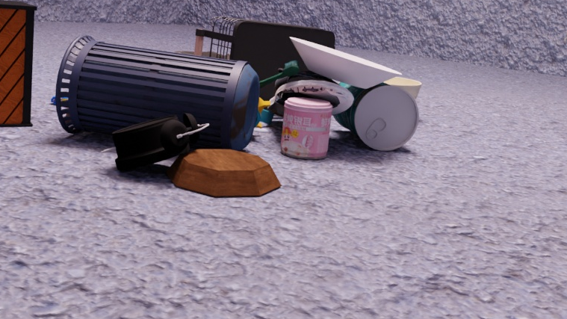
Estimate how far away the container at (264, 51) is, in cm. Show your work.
Edge pixels: (195, 29), (333, 46)
Real size across the view ≈ 25.6 cm
Size in the image = √((333 - 195)² + (46 - 29)²) = 139 px
Focal length ≈ 690 px
Distance = focal length · real size / size in the image = 690 · 25.6 / 139 = 127.1 cm
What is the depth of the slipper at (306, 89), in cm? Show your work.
Edge pixels: (269, 98), (354, 97)
Real size across the view ≈ 13.3 cm
Size in the image = √((354 - 269)² + (98 - 97)²) = 85 px
Distance = focal length · real size / size in the image = 690 · 13.3 / 85 = 108.0 cm
